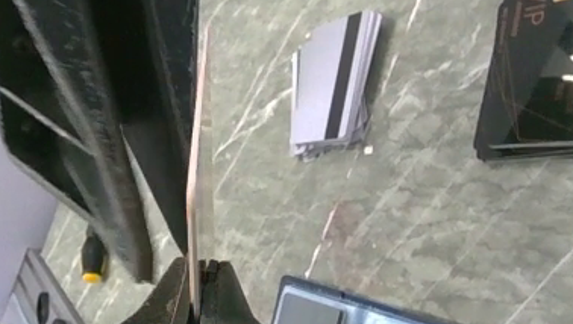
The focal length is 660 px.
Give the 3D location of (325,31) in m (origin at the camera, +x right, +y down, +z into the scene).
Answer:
(0.025, -0.089, 0.456)

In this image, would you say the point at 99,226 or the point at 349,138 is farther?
the point at 349,138

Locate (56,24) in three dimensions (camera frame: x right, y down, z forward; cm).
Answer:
(-6.0, -3.6, 16.8)

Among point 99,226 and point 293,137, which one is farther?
point 293,137

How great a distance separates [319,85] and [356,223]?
0.101 meters

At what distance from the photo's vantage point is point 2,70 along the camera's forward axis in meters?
0.194

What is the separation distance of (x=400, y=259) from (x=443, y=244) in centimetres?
2.8

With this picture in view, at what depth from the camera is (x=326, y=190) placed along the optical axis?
1.383 ft

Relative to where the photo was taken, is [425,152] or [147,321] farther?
[425,152]

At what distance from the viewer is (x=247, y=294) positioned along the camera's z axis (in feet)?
1.481

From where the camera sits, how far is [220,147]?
1.779ft

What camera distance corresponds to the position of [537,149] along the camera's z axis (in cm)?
30.5

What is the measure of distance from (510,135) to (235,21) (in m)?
0.331

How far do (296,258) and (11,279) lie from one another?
0.583 m

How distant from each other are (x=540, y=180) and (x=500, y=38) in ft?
0.256

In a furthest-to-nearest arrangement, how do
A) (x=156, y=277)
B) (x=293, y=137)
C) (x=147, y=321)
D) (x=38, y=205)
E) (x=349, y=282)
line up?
(x=38, y=205)
(x=156, y=277)
(x=293, y=137)
(x=349, y=282)
(x=147, y=321)

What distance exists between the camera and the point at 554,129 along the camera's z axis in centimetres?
29.9

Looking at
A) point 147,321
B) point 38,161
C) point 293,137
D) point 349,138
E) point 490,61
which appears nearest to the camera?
point 147,321

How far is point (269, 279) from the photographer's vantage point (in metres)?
0.438

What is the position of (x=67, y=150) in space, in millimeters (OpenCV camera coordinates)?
(-68, -4, 200)

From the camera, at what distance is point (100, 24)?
0.186 metres

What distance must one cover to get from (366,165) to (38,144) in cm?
23.2

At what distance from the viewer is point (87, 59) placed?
17.0 centimetres
